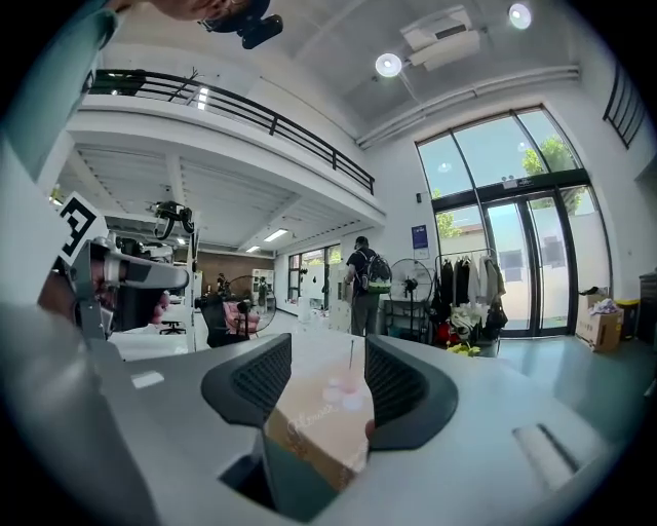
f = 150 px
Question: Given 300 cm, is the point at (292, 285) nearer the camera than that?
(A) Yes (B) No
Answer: B

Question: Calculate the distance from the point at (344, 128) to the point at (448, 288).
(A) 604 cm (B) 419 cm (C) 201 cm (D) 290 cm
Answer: B

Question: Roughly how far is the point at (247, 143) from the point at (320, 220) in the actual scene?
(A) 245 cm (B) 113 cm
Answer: A

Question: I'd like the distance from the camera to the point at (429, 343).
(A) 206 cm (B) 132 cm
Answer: A

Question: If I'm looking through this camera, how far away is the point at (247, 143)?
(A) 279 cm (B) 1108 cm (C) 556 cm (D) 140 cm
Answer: D

